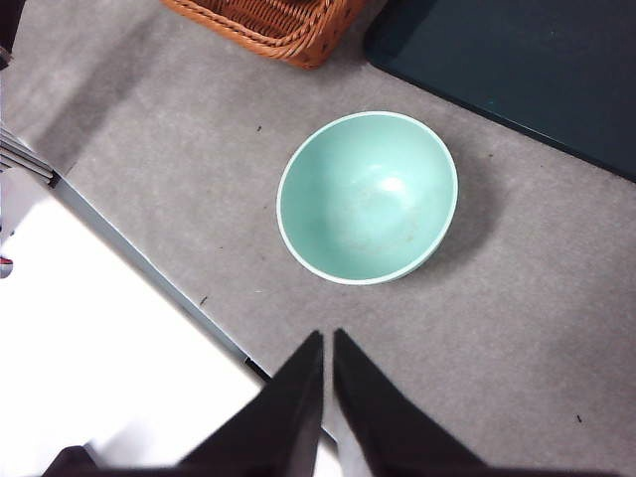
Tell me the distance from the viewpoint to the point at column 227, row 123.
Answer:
41.6 centimeters.
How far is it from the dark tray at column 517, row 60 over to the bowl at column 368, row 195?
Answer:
15.1 centimeters.
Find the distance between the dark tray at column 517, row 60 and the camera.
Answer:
34.0 centimeters.
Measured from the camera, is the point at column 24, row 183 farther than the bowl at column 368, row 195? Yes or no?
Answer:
Yes.
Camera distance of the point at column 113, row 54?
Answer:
49.7 centimeters.
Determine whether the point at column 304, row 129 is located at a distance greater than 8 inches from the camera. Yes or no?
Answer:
Yes.
